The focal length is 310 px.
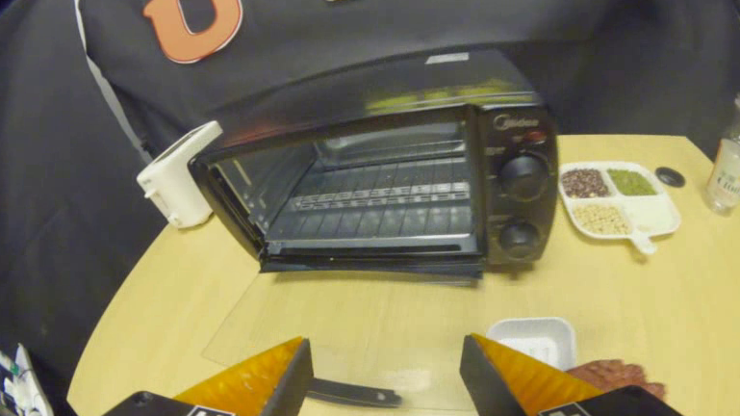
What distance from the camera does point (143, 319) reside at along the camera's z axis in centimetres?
38.6

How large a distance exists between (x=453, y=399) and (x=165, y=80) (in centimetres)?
95.7

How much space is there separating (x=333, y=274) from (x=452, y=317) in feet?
0.514

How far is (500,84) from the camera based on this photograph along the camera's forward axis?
21.3cm

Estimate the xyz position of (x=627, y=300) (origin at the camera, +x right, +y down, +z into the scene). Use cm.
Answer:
(25.3, 10.2, 21.0)

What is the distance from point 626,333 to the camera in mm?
184

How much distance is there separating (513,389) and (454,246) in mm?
220

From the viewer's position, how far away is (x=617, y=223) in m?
0.274

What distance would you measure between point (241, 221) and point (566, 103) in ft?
2.044

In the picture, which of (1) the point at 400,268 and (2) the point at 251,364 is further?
(1) the point at 400,268

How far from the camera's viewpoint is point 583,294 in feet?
0.787

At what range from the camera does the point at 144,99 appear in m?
0.676

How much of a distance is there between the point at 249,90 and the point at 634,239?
0.767 metres

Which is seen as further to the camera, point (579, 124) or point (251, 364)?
point (579, 124)

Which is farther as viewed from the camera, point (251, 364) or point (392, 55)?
point (392, 55)

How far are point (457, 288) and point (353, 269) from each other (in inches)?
4.45

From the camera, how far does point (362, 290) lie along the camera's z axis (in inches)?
13.11

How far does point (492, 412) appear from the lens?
8.4cm

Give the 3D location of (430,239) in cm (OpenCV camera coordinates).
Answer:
(6.2, 3.7, 31.3)

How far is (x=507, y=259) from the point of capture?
27.1 cm

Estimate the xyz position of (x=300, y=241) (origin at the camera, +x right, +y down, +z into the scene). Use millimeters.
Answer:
(-84, 45, 365)

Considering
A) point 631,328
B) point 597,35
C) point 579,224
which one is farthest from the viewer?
point 597,35

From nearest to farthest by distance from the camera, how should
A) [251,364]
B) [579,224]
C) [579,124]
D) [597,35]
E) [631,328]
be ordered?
[251,364]
[631,328]
[579,224]
[597,35]
[579,124]
